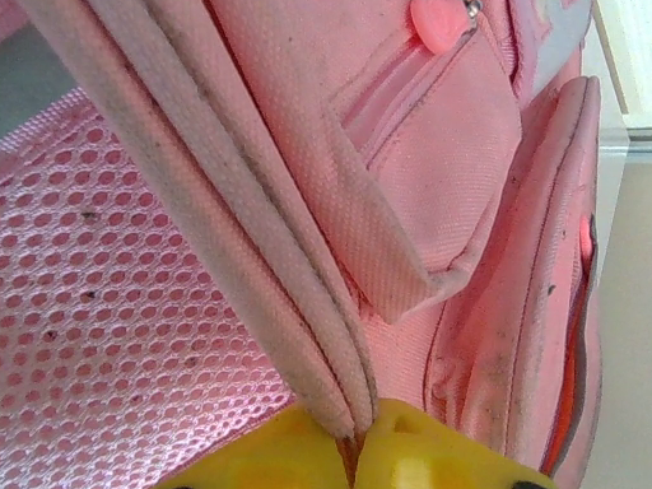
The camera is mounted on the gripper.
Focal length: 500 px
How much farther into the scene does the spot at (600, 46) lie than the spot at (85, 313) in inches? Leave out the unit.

17.3

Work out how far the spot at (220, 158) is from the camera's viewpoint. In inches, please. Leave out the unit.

2.7

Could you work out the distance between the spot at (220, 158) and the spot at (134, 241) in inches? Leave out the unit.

1.4

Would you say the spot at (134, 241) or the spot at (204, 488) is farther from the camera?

spot at (134, 241)

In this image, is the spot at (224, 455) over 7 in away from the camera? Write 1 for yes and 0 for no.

0

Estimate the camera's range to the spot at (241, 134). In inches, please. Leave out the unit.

2.8

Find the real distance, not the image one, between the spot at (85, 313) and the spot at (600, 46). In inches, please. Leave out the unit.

23.8

